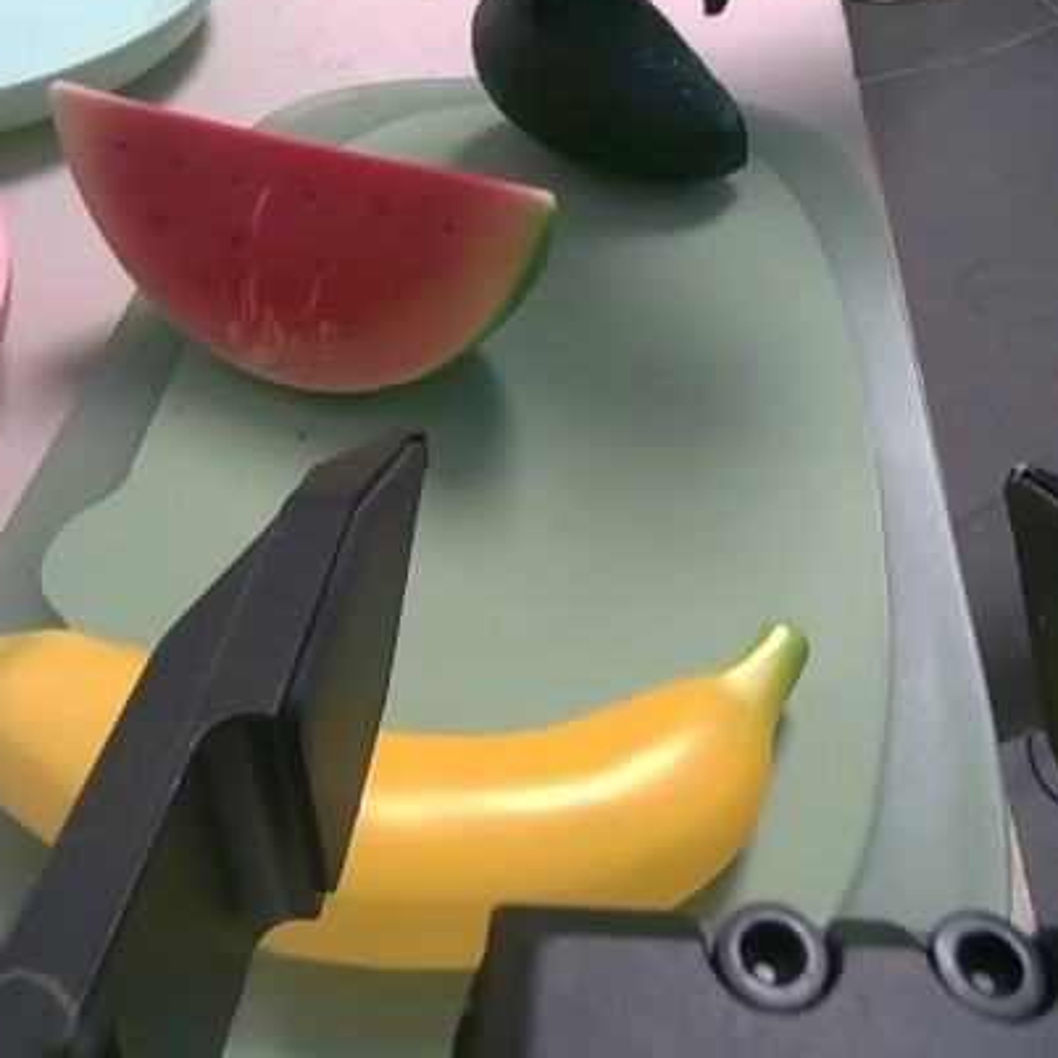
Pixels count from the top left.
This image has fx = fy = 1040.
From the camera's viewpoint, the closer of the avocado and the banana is the banana.
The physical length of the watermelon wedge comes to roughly 4.1 in.
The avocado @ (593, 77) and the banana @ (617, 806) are 8.8 in apart.
